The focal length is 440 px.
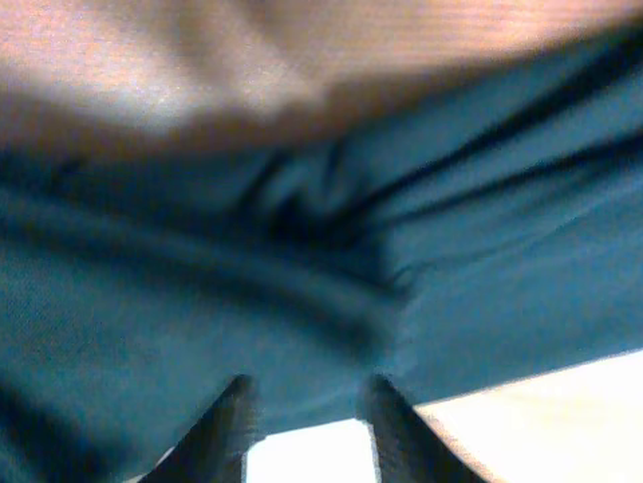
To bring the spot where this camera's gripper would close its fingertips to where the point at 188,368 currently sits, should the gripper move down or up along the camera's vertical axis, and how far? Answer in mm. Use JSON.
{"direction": "down", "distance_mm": 21}

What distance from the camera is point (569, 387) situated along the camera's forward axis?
25.0 centimetres

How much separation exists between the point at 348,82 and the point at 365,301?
0.089 meters

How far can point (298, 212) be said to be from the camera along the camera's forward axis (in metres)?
0.177

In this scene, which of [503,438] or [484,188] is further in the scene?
[503,438]

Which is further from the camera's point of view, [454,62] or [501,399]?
[501,399]

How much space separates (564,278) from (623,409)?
11.9 centimetres

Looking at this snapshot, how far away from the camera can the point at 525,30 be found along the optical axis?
0.556ft

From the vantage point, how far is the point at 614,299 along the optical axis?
0.737 ft

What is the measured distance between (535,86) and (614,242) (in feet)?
0.274

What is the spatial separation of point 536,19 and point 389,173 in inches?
3.21

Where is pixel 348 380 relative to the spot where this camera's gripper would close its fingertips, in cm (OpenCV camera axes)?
(1.6, 3.1, 11.0)

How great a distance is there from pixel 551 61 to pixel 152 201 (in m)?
0.167

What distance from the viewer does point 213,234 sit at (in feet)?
0.562

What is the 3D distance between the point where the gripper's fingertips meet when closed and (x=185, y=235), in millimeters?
96

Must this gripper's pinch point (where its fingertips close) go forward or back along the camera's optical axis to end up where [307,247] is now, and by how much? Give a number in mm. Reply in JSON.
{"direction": "forward", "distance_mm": 86}

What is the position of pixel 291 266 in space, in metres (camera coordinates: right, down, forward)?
(-0.012, 0.010, 0.178)

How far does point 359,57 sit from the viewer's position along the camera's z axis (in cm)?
16.2

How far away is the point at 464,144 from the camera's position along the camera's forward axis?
179 millimetres

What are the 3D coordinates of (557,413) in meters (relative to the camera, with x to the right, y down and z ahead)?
(0.139, 0.101, 0.257)

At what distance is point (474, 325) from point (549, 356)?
2.05 inches

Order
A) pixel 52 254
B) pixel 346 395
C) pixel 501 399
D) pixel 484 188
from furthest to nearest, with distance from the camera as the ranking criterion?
1. pixel 501 399
2. pixel 346 395
3. pixel 484 188
4. pixel 52 254

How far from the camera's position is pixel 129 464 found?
20.8cm

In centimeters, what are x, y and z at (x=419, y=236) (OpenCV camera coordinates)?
(4.1, -0.2, 18.1)

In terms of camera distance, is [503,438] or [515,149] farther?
[503,438]

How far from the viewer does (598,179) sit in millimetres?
185

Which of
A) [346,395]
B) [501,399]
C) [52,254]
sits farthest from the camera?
[501,399]
